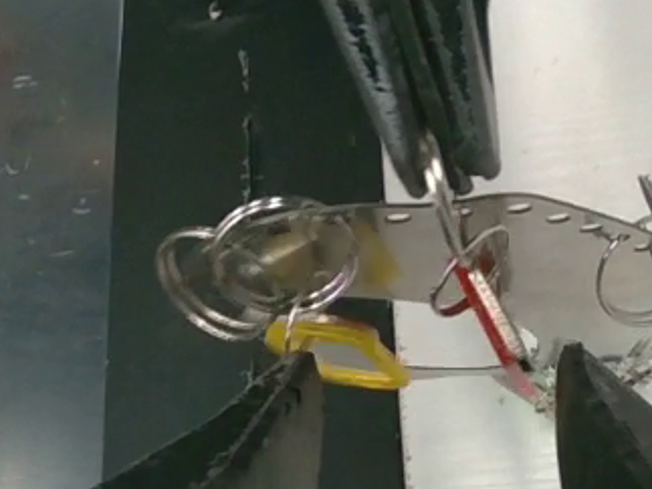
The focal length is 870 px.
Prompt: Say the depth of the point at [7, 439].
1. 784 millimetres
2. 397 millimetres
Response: 2

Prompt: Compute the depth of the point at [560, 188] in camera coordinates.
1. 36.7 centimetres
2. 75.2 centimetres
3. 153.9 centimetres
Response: 1

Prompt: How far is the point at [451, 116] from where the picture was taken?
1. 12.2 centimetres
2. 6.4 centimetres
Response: 1

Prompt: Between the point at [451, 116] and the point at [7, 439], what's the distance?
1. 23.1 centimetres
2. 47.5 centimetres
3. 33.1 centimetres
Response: 3

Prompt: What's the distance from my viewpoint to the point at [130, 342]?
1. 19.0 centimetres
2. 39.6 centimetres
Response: 2

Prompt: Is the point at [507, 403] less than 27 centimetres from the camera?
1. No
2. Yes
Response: 1

